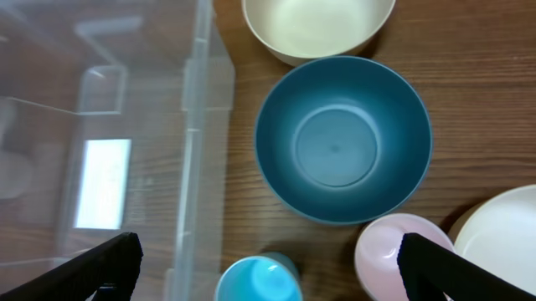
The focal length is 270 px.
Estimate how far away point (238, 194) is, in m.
0.34
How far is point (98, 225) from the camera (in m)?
0.36
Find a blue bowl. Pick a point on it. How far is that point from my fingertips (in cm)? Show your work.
Where the fingertips would meet: pixel (265, 249), depth ≈ 9.5 cm
Blue bowl: pixel (343, 130), depth ≈ 32.4 cm
Ahead = object depth - fingertip depth = 32.4 - 9.5 = 22.9 cm
Right of the fingertips ≈ 9.3 cm
Down from the fingertips ≈ -5.8 cm
Distance = sqrt(ahead^2 + right^2 + down^2) = sqrt(22.9^2 + 9.3^2 + (-5.8)^2) = 25.4 cm
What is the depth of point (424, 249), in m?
0.08
